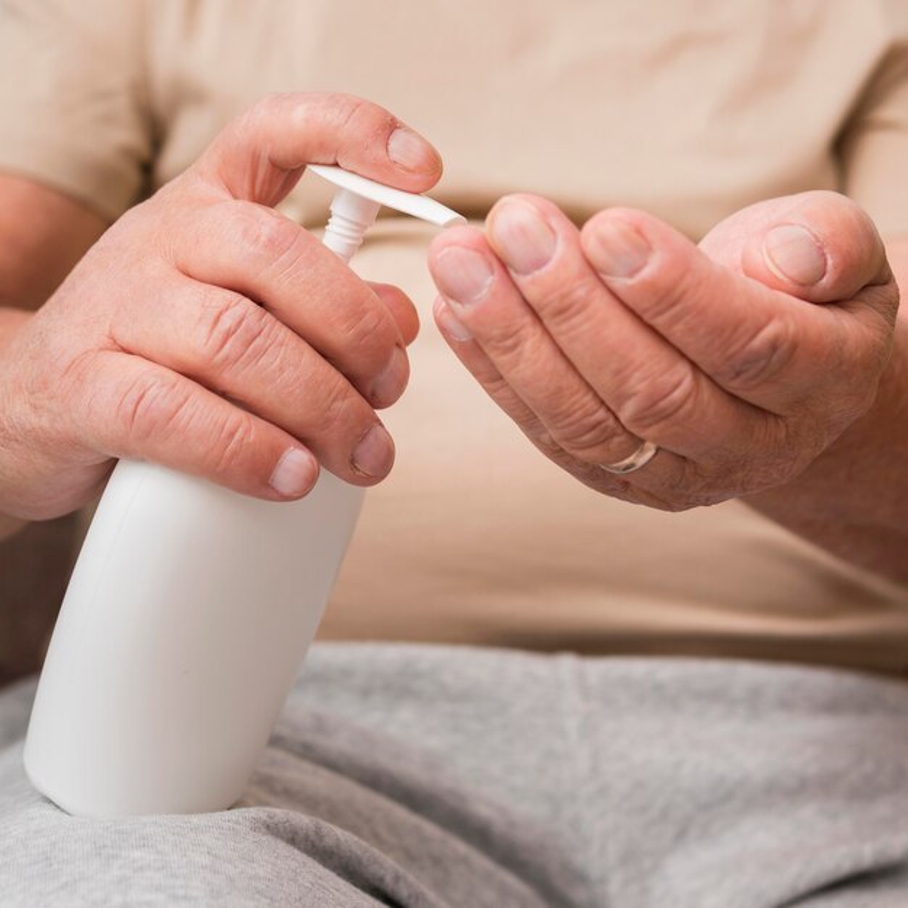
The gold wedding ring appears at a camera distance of 47 cm.
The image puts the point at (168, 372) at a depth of 47 cm.
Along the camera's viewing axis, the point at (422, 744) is 61 cm out.
